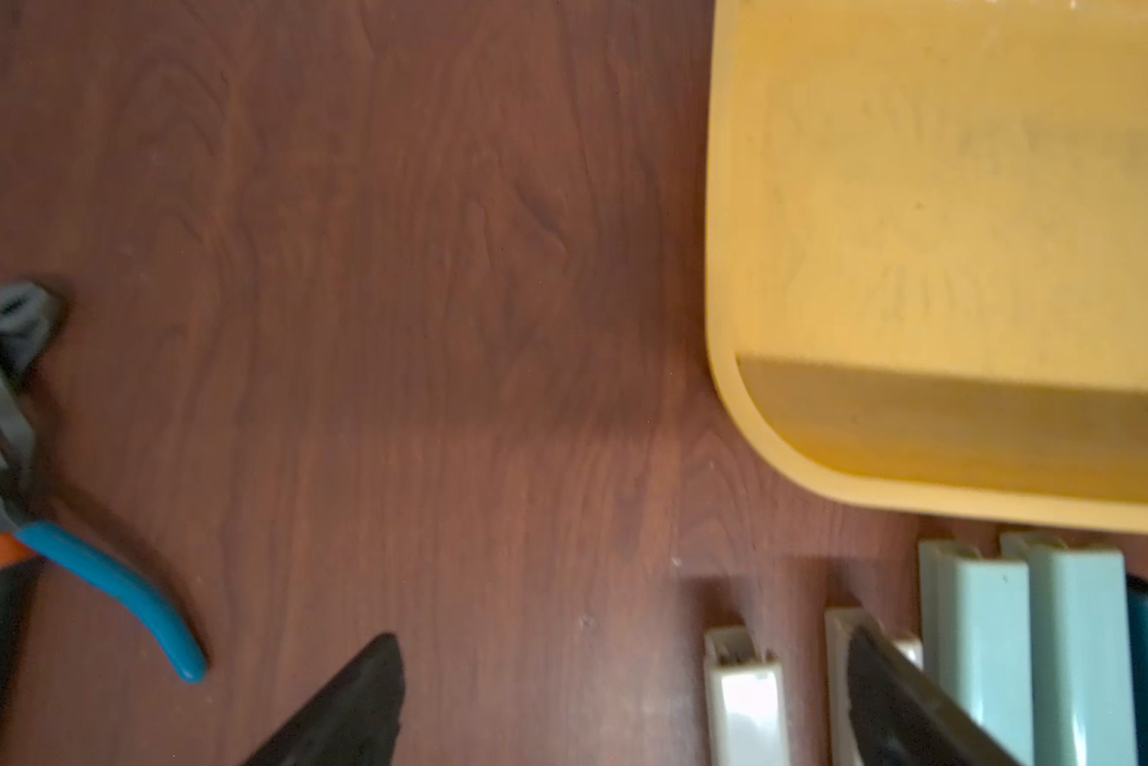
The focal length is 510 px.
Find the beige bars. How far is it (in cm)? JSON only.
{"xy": [745, 686], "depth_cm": 17.7}
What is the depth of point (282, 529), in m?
0.216
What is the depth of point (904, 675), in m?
0.077
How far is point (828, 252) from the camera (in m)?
0.236
